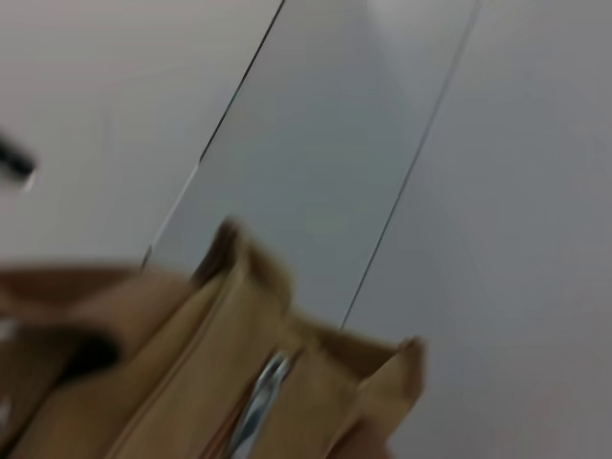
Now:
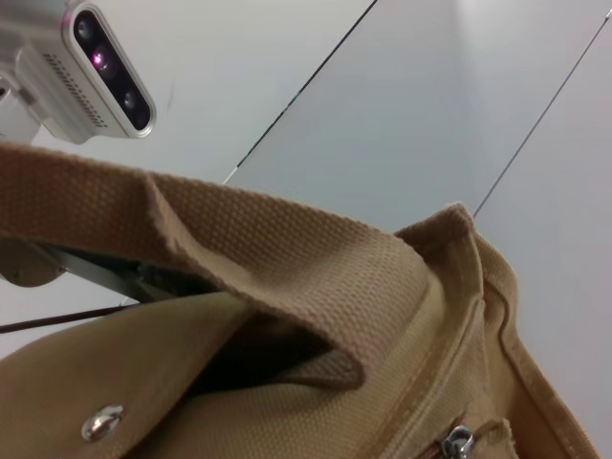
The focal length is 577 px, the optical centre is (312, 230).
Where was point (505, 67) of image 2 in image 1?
[414, 34]
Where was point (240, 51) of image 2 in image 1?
[165, 72]
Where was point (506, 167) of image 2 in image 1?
[429, 128]
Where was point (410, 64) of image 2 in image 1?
[329, 49]
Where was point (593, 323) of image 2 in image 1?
[526, 253]
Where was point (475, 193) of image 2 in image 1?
[405, 158]
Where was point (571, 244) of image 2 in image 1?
[496, 186]
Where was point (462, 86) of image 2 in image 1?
[378, 60]
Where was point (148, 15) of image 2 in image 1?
[67, 60]
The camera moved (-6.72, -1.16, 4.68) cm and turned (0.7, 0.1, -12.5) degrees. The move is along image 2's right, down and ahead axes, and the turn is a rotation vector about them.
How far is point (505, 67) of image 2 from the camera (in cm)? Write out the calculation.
Match in image 1: (414, 34)
Lens distortion: small
Without the rotation = (414, 34) rotated by (-0.7, -0.1, 12.5) degrees = (452, 68)
Shift in x = 452 − 505 = -53 px
Pixels from centre = 452 − 312 = 140 px
Depth = (focal length × move right − pixels from centre × move ahead) ÷ shift = (577 × (-6.72) − 140 × 4.68) ÷ (-53) = (-3877.44 − 655.2) ÷ (-53) = -4532.64 ÷ (-53) = 85.5 cm
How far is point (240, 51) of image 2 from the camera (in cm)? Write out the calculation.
Match in image 1: (165, 72)
Lens distortion: small
Without the rotation = (165, 72) rotated by (-0.7, -0.1, 12.5) degrees = (201, 51)
Shift in x = 201 − 240 = -39 px
Pixels from centre = 201 − 312 = -111 px
Depth = (focal length × move right − pixels from centre × move ahead) ÷ shift = (577 × (-6.72) − (-111) × 4.68) ÷ (-39) = (-3877.44 − (-519.48)) ÷ (-39) = -3357.96 ÷ (-39) = 86.1 cm
